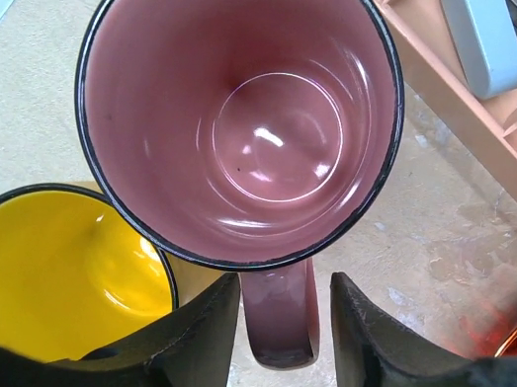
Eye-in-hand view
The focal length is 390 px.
Query: With pixel x growing to the right, is the x of the yellow mug @ (75, 281) minus the x of the pink mug @ (239, 99) positive or negative? Answer in JSON.
Result: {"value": "negative"}
Query: To drag the yellow mug @ (75, 281) toward the centre of the photo, which way should it be pulled, right or left? Answer in JSON.
Result: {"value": "right"}
